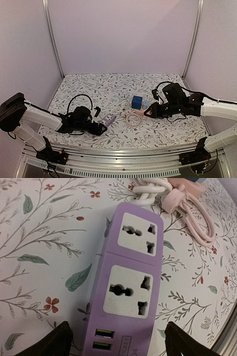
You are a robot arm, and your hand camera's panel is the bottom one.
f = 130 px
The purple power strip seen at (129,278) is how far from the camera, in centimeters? 9.0
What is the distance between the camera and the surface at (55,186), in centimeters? 12.7
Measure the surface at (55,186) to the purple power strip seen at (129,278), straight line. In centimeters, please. 14.6
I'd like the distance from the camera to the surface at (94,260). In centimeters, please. 11.8
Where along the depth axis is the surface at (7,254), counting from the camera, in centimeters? 9.4
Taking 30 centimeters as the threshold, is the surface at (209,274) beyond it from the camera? Nope
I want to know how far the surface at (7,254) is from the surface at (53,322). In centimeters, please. 8.1
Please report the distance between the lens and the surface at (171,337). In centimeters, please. 8.0
